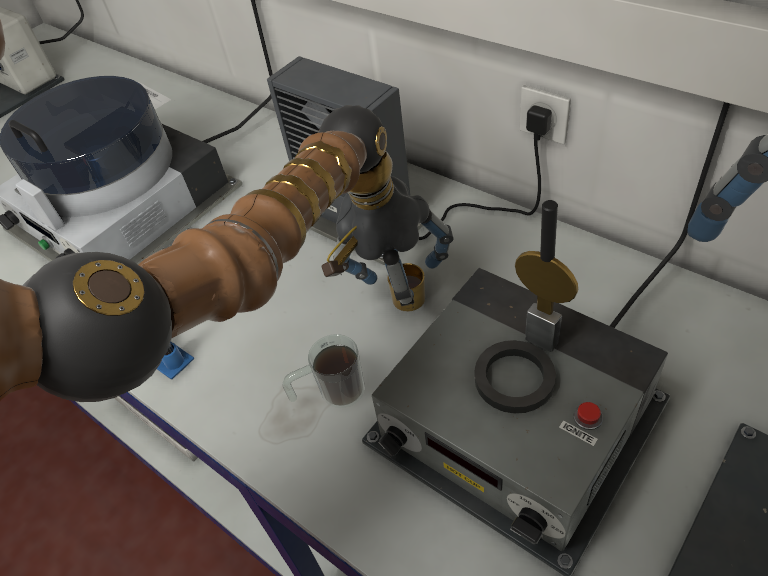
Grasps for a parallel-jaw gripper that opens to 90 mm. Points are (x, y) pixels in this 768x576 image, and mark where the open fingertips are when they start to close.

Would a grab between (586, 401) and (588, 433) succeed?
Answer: Yes

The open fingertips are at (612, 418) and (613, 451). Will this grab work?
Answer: No

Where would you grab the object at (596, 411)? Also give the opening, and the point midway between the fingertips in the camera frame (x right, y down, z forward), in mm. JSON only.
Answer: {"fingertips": [[566, 412], [608, 423]], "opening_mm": 49, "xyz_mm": [242, 155, 783]}

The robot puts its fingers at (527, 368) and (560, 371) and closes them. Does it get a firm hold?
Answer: Yes

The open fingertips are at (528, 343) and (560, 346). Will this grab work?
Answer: No

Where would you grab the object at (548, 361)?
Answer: [[466, 373], [496, 376]]

